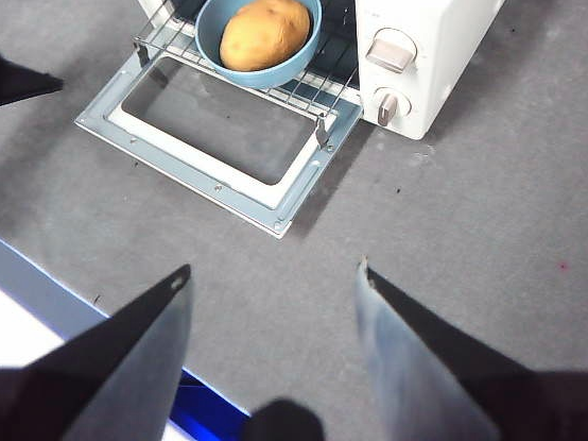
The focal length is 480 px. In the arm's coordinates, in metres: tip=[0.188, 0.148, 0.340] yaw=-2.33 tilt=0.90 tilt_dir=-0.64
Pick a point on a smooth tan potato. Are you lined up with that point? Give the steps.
Smooth tan potato: pixel (265, 32)
Going straight down, the gripper lands at: (325, 402)
Gap right in the image ≈ -0.036 m
Gap up in the image ≈ 0.289 m
Image right, in the arm's axes = (cos(yaw), sin(yaw)) = (cos(-2.33), sin(-2.33)) = (-0.688, -0.725)
Image up, in the arm's axes = (-sin(yaw), cos(yaw)) = (0.725, -0.688)
Move = gap right × image right + gap up × image up = -0.036 × (-0.688, -0.725) + 0.289 × (0.725, -0.688) = (0.234, -0.173) m
New position = tip + move = (0.188, 0.148) + (0.234, -0.173) = (0.422, -0.025) m
Distance to move = √(0.234² + (-0.173)²) = 0.291 m
Lined up (within 0.02 m)? 0.291 ≥ 0.02, so no
